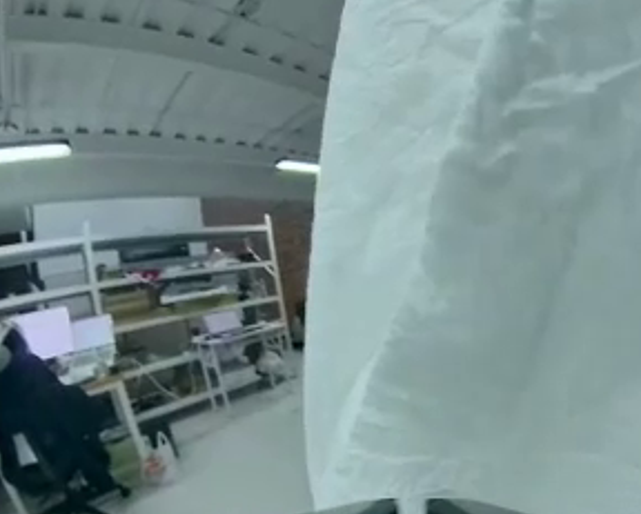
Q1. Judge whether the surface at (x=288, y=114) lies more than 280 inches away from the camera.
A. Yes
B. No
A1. B.

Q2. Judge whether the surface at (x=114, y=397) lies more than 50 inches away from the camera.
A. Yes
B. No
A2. A.

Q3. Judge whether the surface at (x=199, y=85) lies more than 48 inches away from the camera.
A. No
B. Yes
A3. B.

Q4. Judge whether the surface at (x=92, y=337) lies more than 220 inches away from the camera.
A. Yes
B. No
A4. B.

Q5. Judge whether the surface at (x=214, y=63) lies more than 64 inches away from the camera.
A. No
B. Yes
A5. B.

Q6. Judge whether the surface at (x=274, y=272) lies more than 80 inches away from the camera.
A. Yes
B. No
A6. A.

